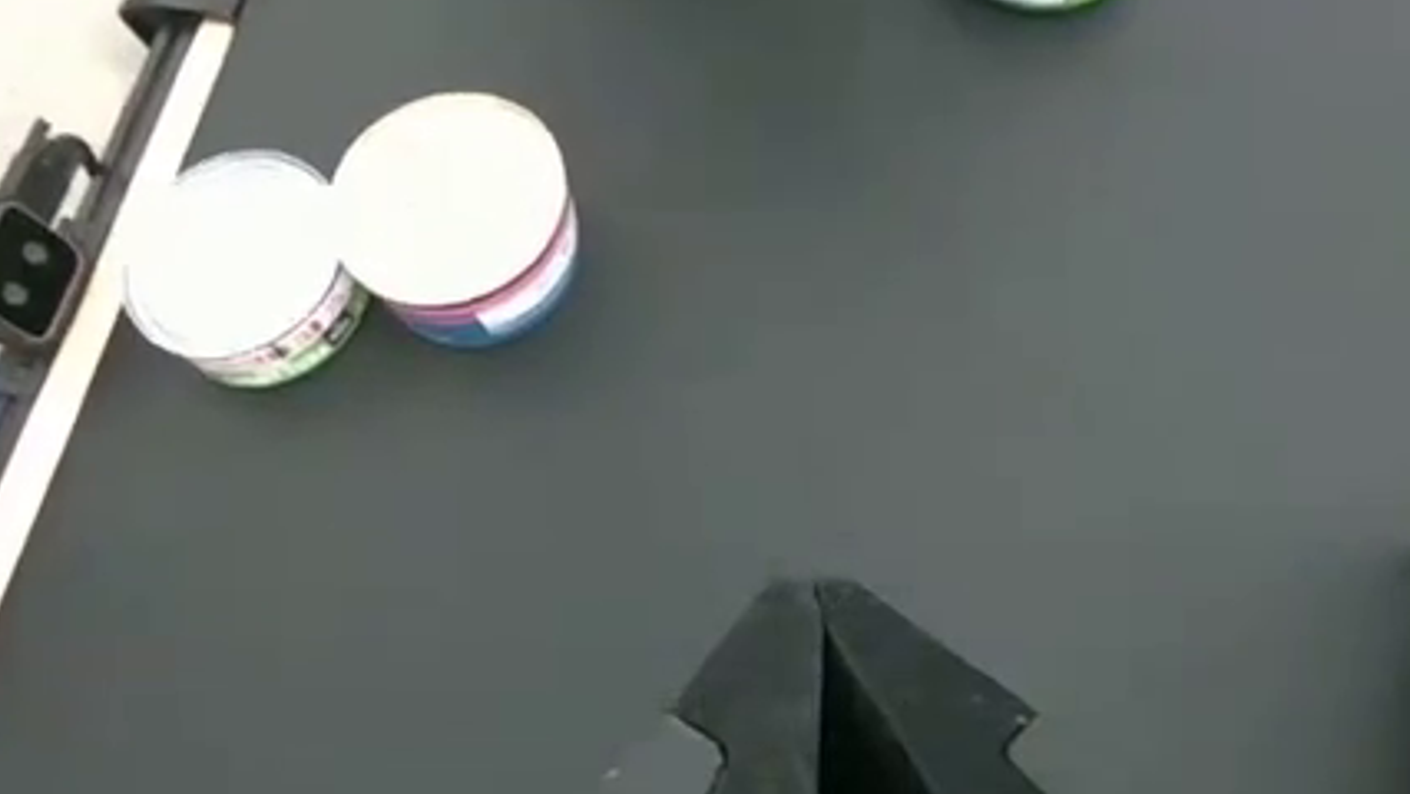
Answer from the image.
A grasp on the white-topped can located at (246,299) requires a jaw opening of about 79 mm.
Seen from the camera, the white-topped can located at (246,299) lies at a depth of 384 mm.
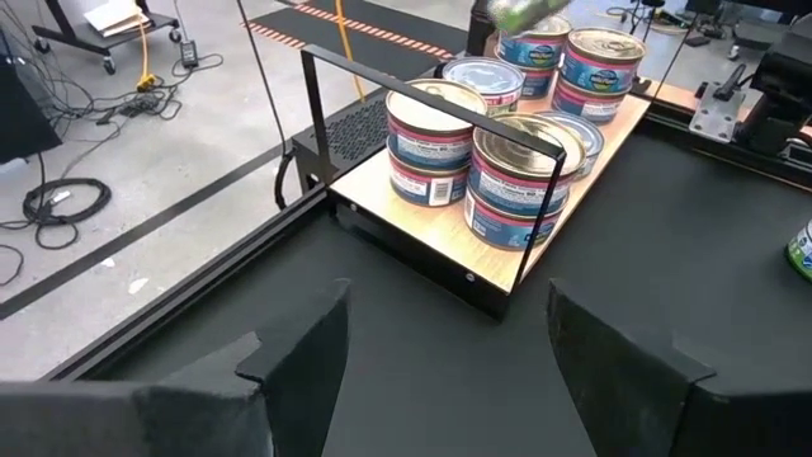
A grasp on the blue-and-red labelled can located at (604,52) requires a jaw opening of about 79 mm.
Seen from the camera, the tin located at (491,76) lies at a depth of 437 mm.
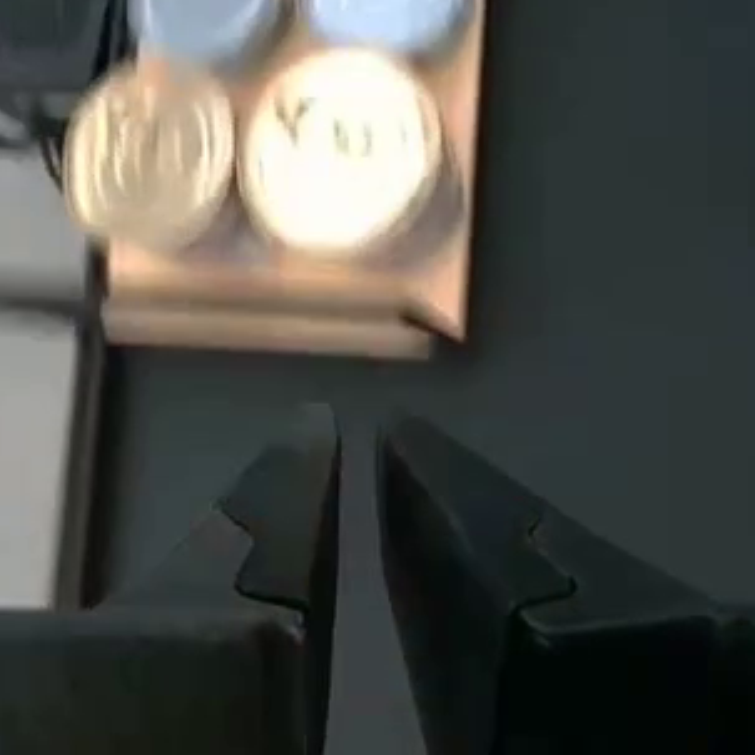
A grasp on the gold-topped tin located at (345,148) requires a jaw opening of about 84 mm.
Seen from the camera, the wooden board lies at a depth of 414 mm.
